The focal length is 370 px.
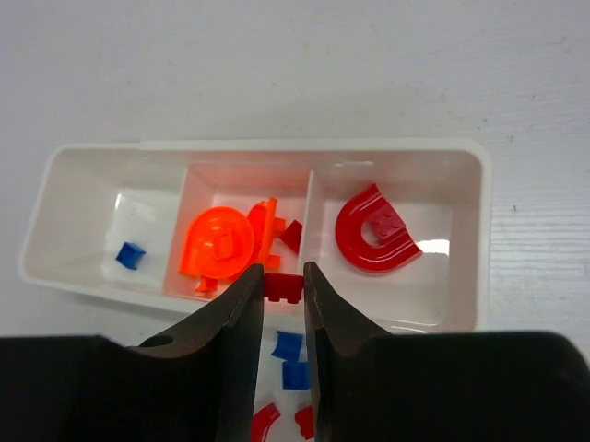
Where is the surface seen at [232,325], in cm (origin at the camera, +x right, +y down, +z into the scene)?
(-1.6, 2.5, 8.9)

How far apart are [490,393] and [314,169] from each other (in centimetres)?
18.7

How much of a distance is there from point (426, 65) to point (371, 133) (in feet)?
0.196

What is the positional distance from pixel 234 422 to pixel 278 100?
0.237 m

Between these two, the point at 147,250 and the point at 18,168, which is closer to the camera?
the point at 147,250

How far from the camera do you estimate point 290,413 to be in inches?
8.76

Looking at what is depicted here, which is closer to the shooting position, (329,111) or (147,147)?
(147,147)

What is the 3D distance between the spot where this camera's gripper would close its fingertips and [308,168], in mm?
82

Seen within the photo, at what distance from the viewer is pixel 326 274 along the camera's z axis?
23.2 centimetres

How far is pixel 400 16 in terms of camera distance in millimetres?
264

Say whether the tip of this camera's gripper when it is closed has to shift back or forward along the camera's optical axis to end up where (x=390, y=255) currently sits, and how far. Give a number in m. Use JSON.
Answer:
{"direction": "forward", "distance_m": 0.062}

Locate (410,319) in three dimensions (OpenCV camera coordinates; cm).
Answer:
(6.6, 5.5, 21.1)

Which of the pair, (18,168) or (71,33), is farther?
(71,33)

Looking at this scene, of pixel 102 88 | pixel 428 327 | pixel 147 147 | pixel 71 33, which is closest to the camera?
pixel 428 327

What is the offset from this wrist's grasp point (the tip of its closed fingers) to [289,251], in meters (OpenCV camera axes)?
(0.001, -0.001, 0.090)

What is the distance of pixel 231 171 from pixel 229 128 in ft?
0.219

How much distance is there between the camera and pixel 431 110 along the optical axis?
0.787 ft

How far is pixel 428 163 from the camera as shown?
0.183m

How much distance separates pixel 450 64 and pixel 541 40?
0.055 metres

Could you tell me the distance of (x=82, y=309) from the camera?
0.957 feet

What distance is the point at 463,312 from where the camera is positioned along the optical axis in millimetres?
172

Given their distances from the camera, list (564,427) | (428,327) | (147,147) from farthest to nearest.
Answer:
(147,147)
(428,327)
(564,427)

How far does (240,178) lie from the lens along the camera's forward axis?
0.805ft

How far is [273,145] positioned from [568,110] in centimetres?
17.6

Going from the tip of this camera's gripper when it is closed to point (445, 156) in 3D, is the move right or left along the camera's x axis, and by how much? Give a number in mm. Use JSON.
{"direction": "right", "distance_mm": 76}

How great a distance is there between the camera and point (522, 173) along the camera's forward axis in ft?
0.700

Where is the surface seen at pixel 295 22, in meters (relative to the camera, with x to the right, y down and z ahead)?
(-0.001, -0.163, 0.293)
